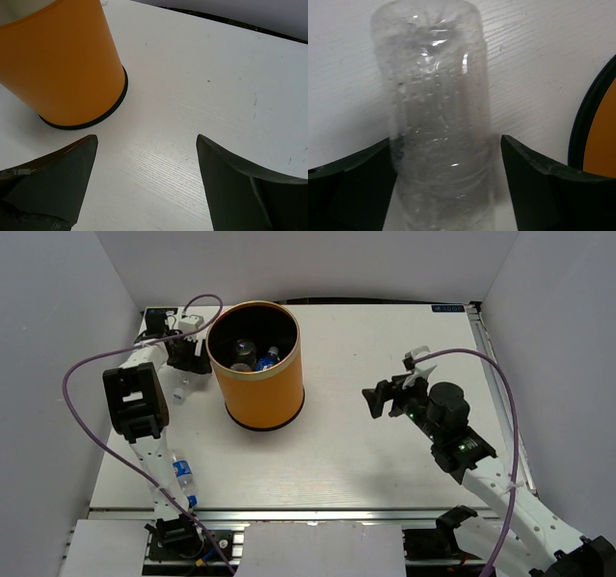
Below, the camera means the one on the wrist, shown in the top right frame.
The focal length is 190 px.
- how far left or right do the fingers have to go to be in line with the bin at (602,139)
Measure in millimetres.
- It comes to 127 millimetres to the right.
